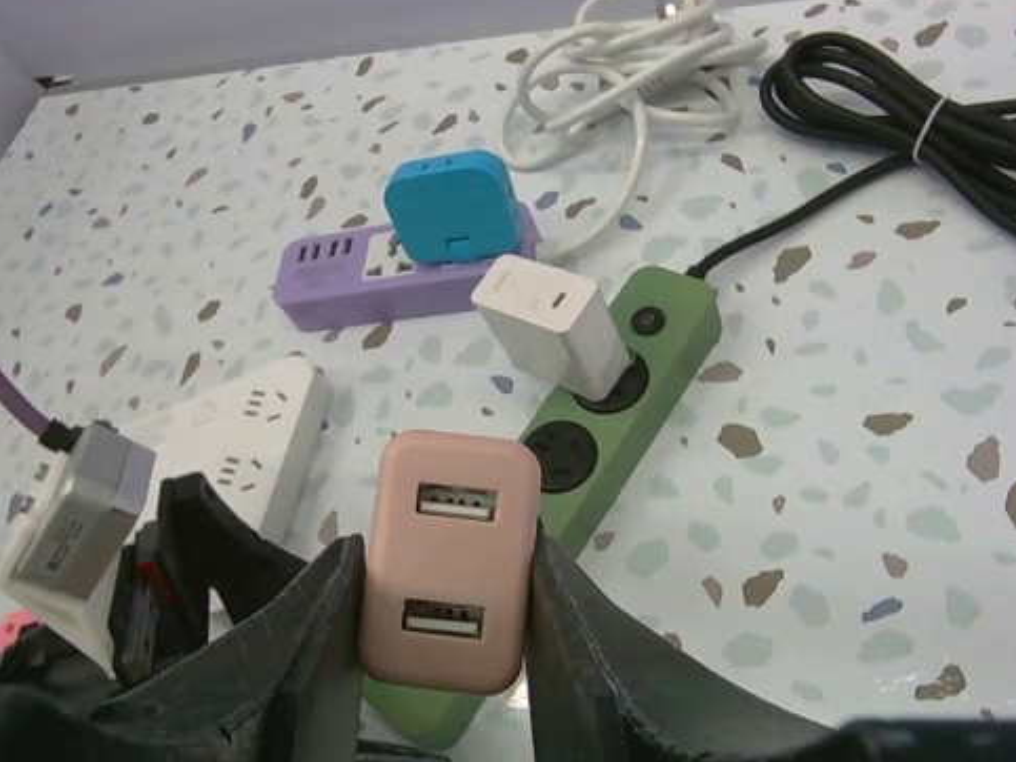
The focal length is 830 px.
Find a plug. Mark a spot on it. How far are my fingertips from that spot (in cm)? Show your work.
Where the fingertips would meet: at (444, 556), depth ≈ 14.9 cm
Plug: at (446, 550), depth ≈ 12.5 cm
Forward = object depth - fingertip depth = 12.5 - 14.9 = -2.4 cm
Right of the fingertips ≈ 0.1 cm
Down from the fingertips ≈ -0.4 cm
Straight-line distance = sqrt(forward^2 + right^2 + down^2) = sqrt((-2.4)^2 + 0.1^2 + (-0.4)^2) = 2.4 cm
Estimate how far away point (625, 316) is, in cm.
39.8
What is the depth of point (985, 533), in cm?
32.6
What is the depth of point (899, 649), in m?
0.319
